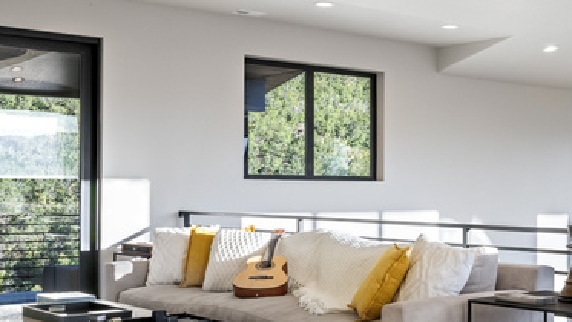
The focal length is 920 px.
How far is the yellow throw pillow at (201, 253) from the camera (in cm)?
580.1
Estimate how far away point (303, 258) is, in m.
5.164
